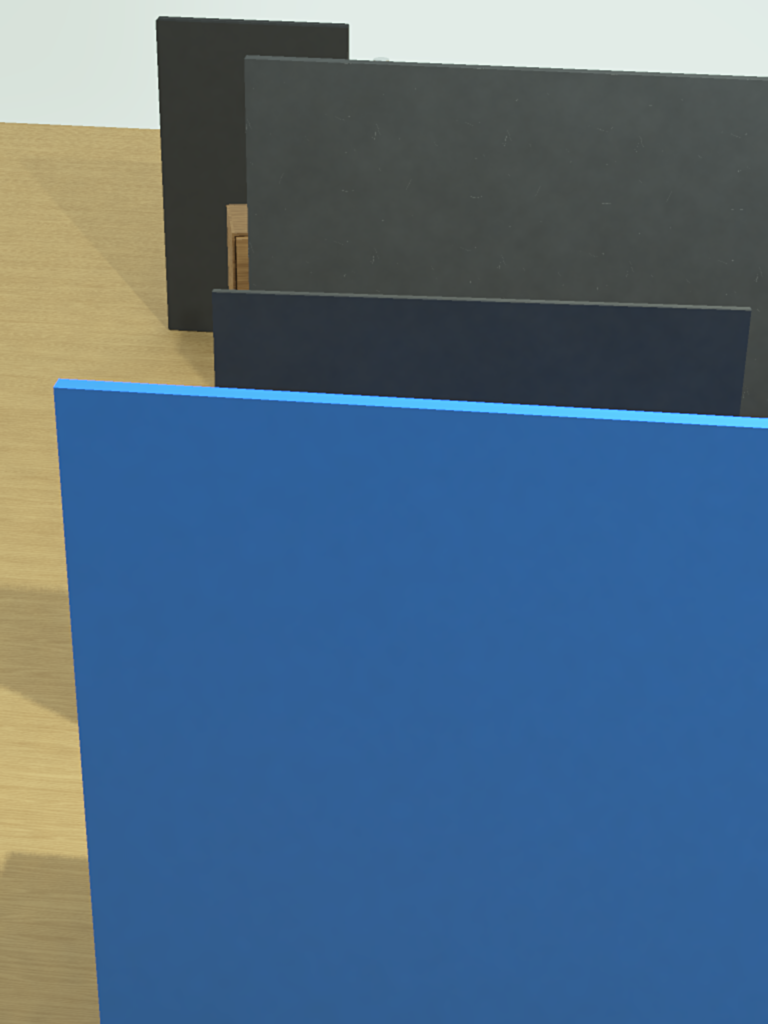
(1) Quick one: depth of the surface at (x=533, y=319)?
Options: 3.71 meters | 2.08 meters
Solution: 2.08 meters
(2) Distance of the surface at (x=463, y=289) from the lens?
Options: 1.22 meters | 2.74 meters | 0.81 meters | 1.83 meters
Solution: 2.74 meters
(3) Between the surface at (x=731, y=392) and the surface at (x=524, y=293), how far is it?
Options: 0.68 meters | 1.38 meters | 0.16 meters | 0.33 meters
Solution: 0.68 meters
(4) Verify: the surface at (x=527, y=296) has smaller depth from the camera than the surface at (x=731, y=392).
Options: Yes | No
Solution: No
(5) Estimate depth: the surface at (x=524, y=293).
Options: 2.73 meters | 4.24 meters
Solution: 2.73 meters
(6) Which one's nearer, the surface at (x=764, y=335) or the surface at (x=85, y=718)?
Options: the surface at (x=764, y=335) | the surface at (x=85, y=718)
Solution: the surface at (x=85, y=718)
